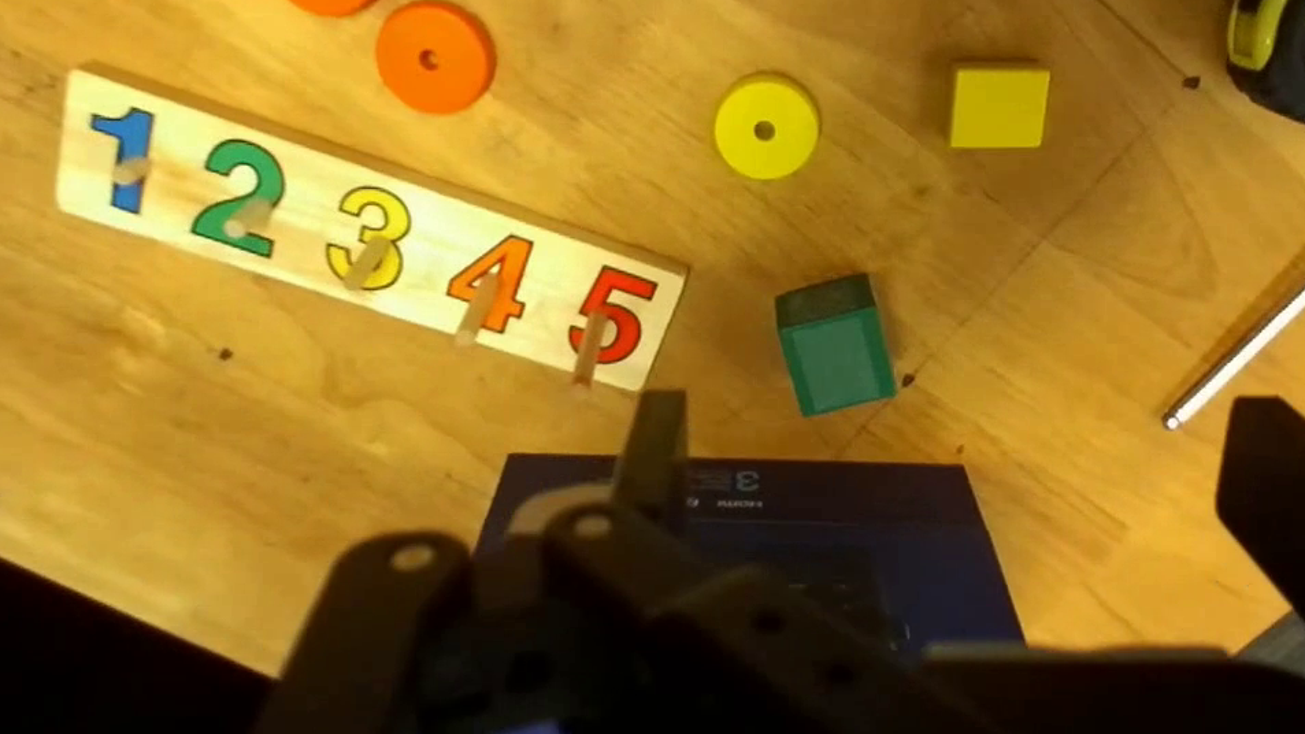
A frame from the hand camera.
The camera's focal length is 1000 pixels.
(1) Estimate the physical length of the numbered board from the picture.
Solution: 21.8 centimeters
(2) Tell me the width of the yellow square in the real world.
Solution: 3.3 centimeters
(3) How wide is the green block from the gripper's point of view?
Solution: 3.8 centimeters
(4) Grasp planning: width of the yellow disc?
Solution: 3.6 centimeters
(5) Estimate, in the real 3D scene, the distance from the numbered board at (304, 218) to the yellow disc at (768, 159).
Solution: 16.7 centimeters
